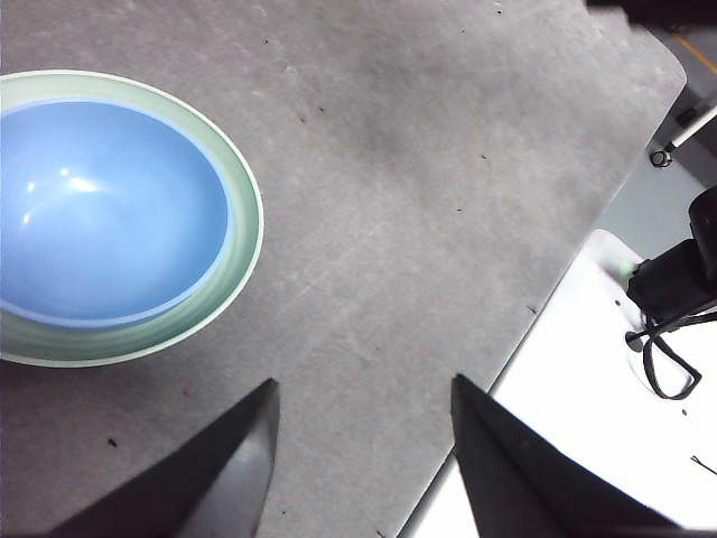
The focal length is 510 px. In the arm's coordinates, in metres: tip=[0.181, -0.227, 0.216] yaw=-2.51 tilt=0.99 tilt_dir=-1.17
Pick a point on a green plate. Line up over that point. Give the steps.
Green plate: at (30, 342)
Where the gripper would land: (248, 515)
Gap right in the picture ≈ -0.116 m
Gap up in the picture ≈ 0.060 m
Picture right, in the arm's axes = (cos(yaw), sin(yaw)) = (cos(-2.51), sin(-2.51)) = (-0.807, -0.590)
Picture up, in the arm's axes = (-sin(yaw), cos(yaw)) = (0.590, -0.807)
Move = gap right × picture right + gap up × picture up = -0.116 × (-0.807, -0.590) + 0.060 × (0.590, -0.807) = (0.129, 0.020) m
Goal = tip + move = (0.181, -0.227) + (0.129, 0.020) = (0.310, -0.207) m
Length of the move = √(0.129² + 0.020²) = 0.131 m
Already lined up (within 0.02 m)? 0.131 ≥ 0.02, so no
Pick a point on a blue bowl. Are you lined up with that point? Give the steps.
Blue bowl: at (115, 215)
Where the gripper would land: (248, 515)
Gap right in the picture ≈ -0.107 m
Gap up in the picture ≈ 0.161 m
Picture right, in the arm's axes = (cos(yaw), sin(yaw)) = (cos(-2.51), sin(-2.51)) = (-0.807, -0.590)
Picture up, in the arm's axes = (-sin(yaw), cos(yaw)) = (0.590, -0.807)
Move = gap right × picture right + gap up × picture up = -0.107 × (-0.807, -0.590) + 0.161 × (0.590, -0.807) = (0.181, -0.067) m
Goal = tip + move = (0.181, -0.227) + (0.181, -0.067) = (0.362, -0.294) m
Length of the move = √(0.181² + (-0.067)²) = 0.193 m
Lined up (within 0.02 m)? 0.193 ≥ 0.02, so no
